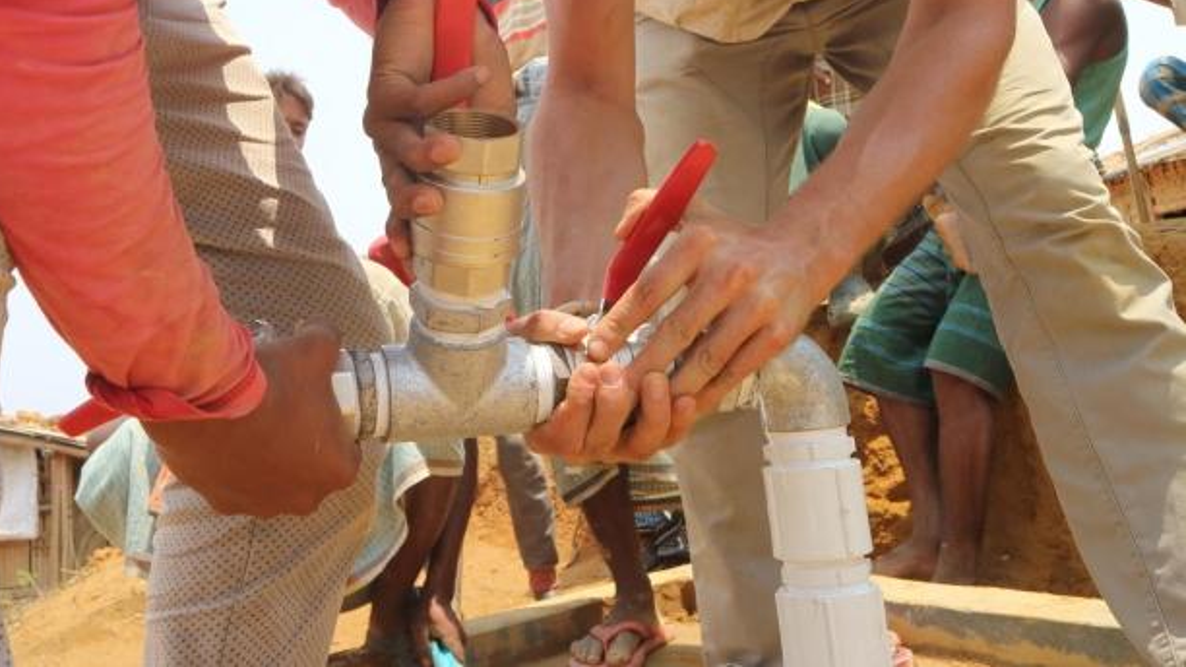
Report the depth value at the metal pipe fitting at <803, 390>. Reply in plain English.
In this image, the depth of the metal pipe fitting at <803, 390> is roughly 1.4 meters.
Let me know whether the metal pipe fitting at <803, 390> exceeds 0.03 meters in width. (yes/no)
yes
